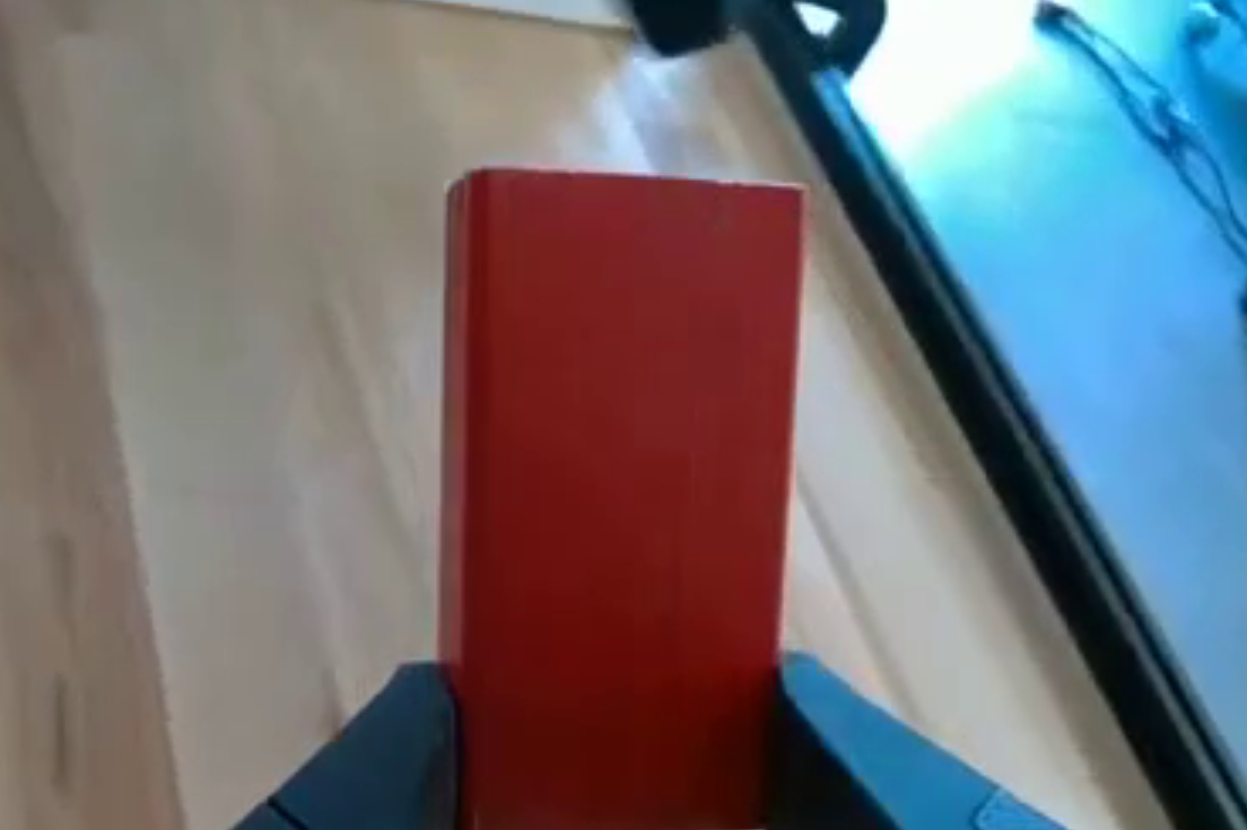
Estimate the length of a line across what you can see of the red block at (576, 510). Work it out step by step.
Actual size ≈ 3.1 cm
Opposite edges: (447, 506), (785, 519)
Size in the image = √((785 - 447)² + (519 - 506)²) = 338 px
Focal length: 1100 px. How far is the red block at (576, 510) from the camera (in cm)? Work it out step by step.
Distance from the camera = focal length · actual size / size in the image = 1100 · 3.1 / 338 = 10.1 cm
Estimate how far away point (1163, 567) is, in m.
1.972
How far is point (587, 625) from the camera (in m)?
0.100
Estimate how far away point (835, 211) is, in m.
0.487
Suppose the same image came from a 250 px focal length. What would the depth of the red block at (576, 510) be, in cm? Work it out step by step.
Distance from the camera = focal length · actual size / size in the image = 250 · 3.1 / 338 = 2.3 cm
